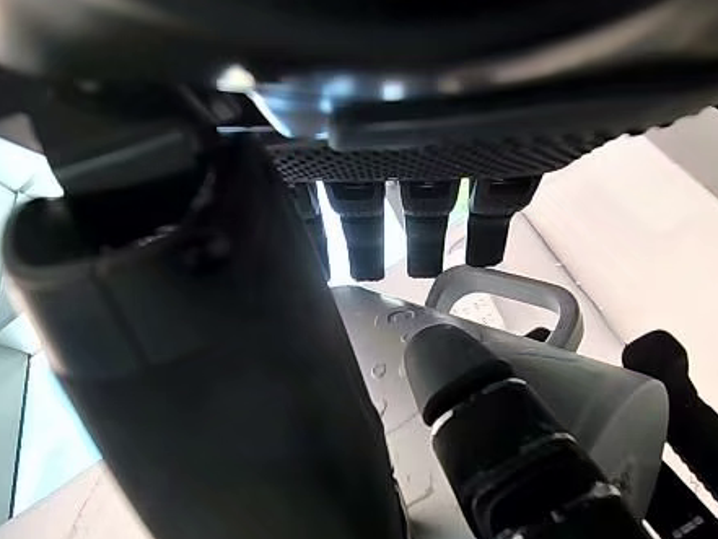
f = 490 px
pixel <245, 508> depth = 5.8 cm
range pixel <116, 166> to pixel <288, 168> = 4.3 cm
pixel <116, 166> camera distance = 5.2 cm
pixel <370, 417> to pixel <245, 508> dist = 2.0 cm
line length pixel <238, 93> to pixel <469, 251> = 10.8 cm
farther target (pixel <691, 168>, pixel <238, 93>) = Pixel <691, 168>
